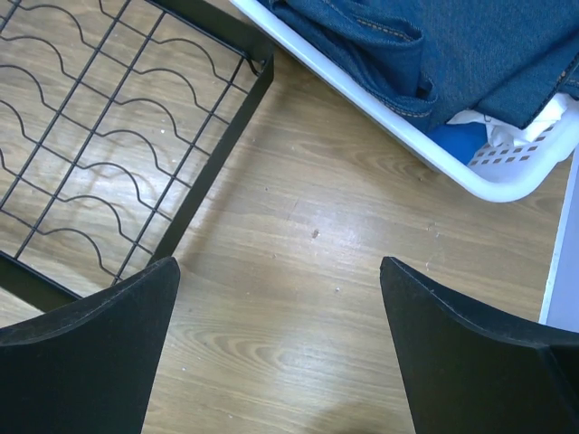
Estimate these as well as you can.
To get to the rack at pixel 75,149 in this view, which way must the white plastic basket at pixel 503,174 slide, left or right?
Left.
Would the fingertips end up beyond the white plastic basket at pixel 503,174 if the gripper moved forward exactly 0.08 m?
No.
